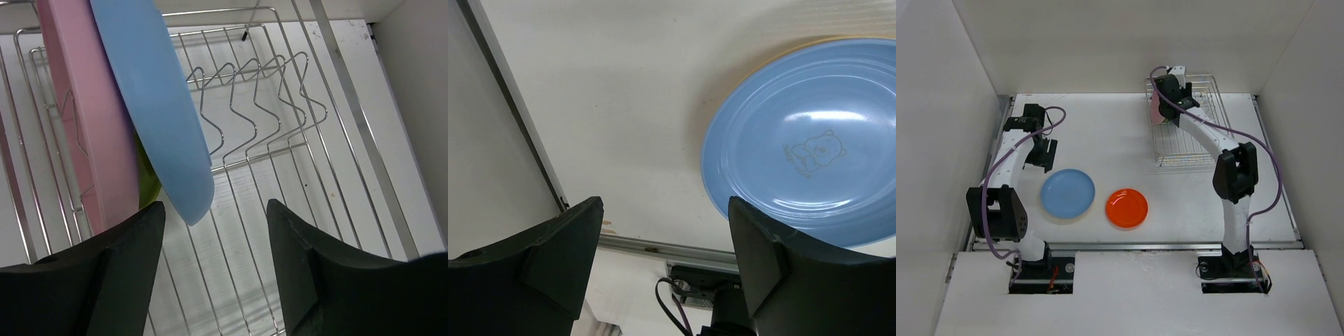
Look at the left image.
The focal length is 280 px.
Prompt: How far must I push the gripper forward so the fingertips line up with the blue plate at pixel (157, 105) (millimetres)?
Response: Approximately 23 millimetres

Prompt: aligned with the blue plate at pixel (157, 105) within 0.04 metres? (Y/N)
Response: N

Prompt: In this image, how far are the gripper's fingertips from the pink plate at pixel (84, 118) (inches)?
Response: Approximately 3 inches

